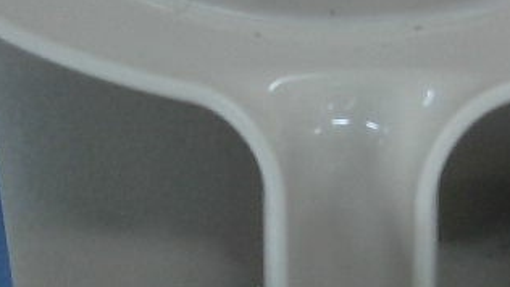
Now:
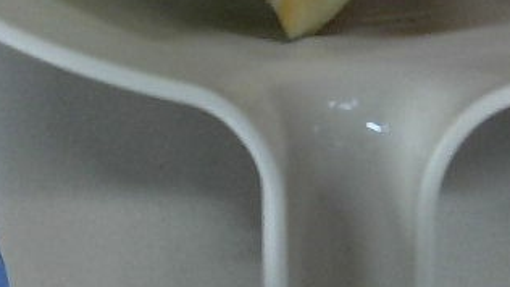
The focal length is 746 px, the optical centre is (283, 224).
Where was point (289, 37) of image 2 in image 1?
moved
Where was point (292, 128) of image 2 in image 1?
moved
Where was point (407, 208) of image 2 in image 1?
moved
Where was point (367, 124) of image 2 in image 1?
moved
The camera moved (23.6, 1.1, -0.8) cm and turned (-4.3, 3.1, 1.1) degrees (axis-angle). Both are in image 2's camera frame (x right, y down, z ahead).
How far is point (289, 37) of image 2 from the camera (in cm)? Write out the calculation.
In image 1: it moved, so can't triangulate
Depth by eye: about 15.7 cm
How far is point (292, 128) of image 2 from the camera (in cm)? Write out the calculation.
In image 1: it moved, so can't triangulate
Depth by eye: about 14.3 cm
